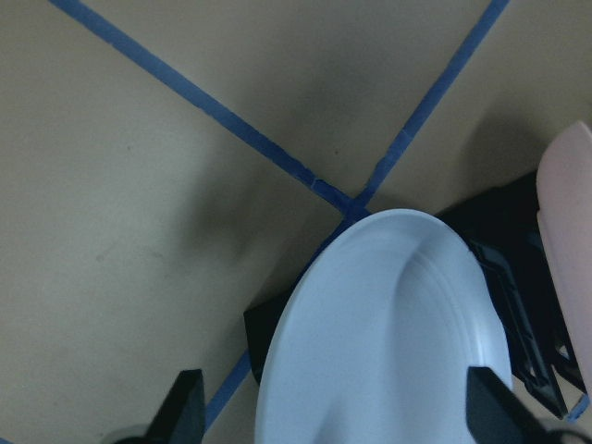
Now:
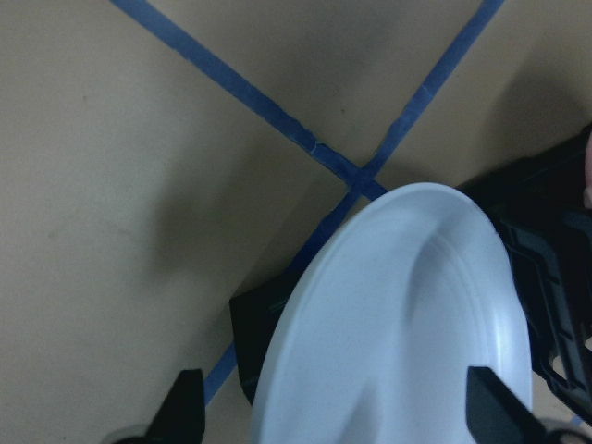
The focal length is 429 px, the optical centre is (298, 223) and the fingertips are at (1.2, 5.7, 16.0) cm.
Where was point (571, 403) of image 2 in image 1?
[542, 399]
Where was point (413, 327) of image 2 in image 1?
[400, 333]
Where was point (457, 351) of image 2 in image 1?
[442, 357]
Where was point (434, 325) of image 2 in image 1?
[418, 331]
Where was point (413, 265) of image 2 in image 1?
[398, 280]
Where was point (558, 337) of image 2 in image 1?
[523, 339]
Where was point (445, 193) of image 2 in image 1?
[417, 218]
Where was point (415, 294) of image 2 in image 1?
[401, 304]
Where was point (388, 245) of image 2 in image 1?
[372, 261]
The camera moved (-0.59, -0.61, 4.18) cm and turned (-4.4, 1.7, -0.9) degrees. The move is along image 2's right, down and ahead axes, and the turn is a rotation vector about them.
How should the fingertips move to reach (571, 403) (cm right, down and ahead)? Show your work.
In image 1: (542, 399)
Lens distortion: small
With the camera's turn undone = (542, 399) rotated by (4.4, -1.7, 0.9) degrees = (517, 363)
Disparity in x = 517 - 571 = -54 px
Pixels from centre = 517 - 298 = 219 px
Depth = (focal length * move right - pixels from centre * move ahead) / disparity = (429 * (-0.59) - 219 * 4.18) / (-54) = (-253.11 - 915.42) / (-54) = -1168.53 / (-54) = 21.6 cm
Right of the camera = (x - centre x) * depth / focal length = (571 - 298) * 21.6 / 429 = 13.7 cm
Down from the camera = (y - centre y) * depth / focal length = (403 - 223) * 21.6 / 429 = 9.1 cm
Offset = (right, down, depth) - fingertips = (13.7, 9.1, 21.6) - (1.2, 5.7, 16.0) = (12.5, 3.4, 5.6) cm
Between the fingers? no
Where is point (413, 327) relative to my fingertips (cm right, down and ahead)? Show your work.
In image 1: (400, 333)
Lens distortion: small
With the camera's turn undone = (400, 333) rotated by (4.4, -1.7, 0.9) degrees = (384, 299)
Disparity in x = 384 - 413 = -29 px
Pixels from centre = 384 - 298 = 86 px
Depth = (focal length * move right - pixels from centre * move ahead) / disparity = (429 * (-0.59) - 86 * 4.18) / (-29) = (-253.11 - 359.48) / (-29) = -612.59 / (-29) = 21.1 cm
Right of the camera = (x - centre x) * depth / focal length = (413 - 298) * 21.1 / 429 = 5.7 cm
Down from the camera = (y - centre y) * depth / focal length = (327 - 223) * 21.1 / 429 = 5.1 cm
Offset = (right, down, depth) - fingertips = (5.7, 5.1, 21.1) - (1.2, 5.7, 16.0) = (4.5, -0.6, 5.1) cm
Between the fingers? no
